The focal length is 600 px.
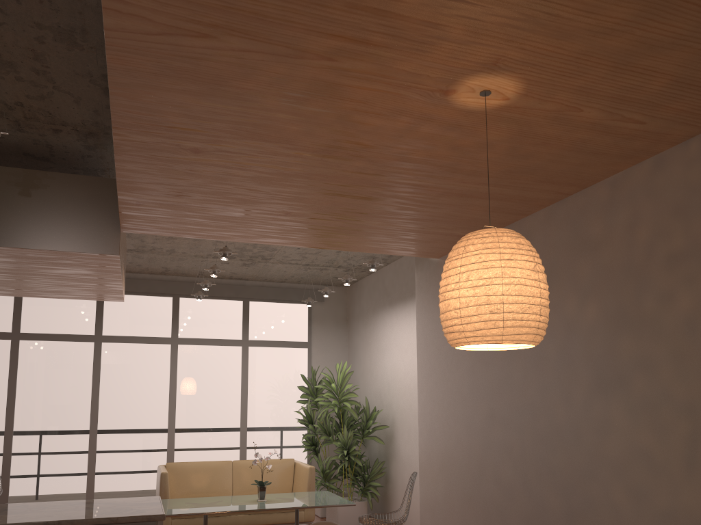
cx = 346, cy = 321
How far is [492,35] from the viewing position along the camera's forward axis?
6.74ft

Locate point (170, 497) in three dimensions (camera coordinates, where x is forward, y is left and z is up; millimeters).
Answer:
(7227, 2098, -2111)

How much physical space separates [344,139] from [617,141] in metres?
1.31

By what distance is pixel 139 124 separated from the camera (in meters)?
2.71

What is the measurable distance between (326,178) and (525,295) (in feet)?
5.26

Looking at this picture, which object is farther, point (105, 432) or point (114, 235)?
point (105, 432)

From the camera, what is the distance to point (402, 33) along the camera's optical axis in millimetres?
2042

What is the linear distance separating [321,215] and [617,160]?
5.95 feet

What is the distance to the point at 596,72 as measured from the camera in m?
2.29

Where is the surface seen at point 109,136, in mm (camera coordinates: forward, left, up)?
(4205, 1643, 1288)

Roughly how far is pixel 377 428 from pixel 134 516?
4.49 meters

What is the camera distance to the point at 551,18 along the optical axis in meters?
1.96

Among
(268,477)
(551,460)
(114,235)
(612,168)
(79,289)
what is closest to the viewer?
(612,168)

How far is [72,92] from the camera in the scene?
11.9 feet

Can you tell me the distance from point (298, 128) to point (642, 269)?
74.0 inches

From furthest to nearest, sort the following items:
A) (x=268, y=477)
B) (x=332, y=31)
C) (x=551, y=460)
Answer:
(x=268, y=477)
(x=551, y=460)
(x=332, y=31)

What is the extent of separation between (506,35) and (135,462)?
7732mm

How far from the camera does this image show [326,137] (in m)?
2.84

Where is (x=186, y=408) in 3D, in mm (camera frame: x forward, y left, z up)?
(8640, 2282, -1251)

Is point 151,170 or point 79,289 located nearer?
point 151,170

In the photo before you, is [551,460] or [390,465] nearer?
[551,460]

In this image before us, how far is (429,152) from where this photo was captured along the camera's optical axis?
3.02 meters

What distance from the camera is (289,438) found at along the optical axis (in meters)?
9.07
